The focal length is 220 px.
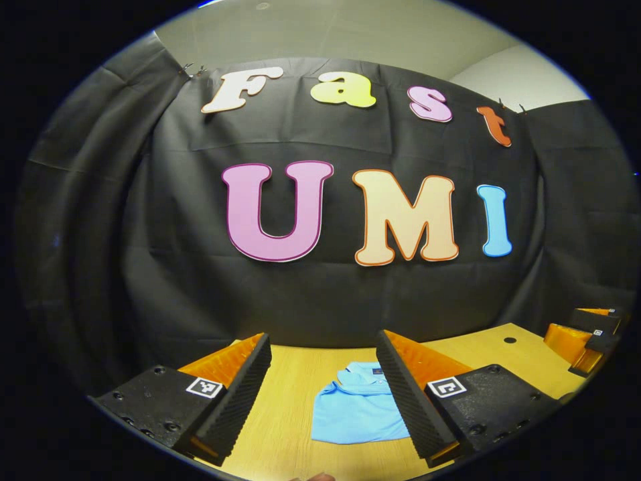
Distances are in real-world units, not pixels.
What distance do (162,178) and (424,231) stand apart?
85.8cm

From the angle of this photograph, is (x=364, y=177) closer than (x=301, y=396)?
No

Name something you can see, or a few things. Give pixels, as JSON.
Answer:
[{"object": "table", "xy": [293, 408]}]

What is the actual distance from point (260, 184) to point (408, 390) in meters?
0.588

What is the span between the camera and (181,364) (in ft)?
1.713

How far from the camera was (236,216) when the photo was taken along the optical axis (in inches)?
22.05

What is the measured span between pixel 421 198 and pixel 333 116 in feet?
1.275

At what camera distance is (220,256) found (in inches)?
22.31

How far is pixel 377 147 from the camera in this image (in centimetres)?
55.7

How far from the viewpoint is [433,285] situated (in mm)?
555

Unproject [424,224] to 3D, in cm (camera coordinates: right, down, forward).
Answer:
(29.1, -5.1, 55.0)

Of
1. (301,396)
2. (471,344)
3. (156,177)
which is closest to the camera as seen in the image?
(301,396)

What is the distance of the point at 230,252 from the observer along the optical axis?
566 mm

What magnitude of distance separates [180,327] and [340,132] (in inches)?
33.96

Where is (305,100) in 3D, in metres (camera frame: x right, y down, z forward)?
(-0.052, -0.521, 0.562)

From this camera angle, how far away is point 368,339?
0.577 m

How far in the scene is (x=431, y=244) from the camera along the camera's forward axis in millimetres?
550
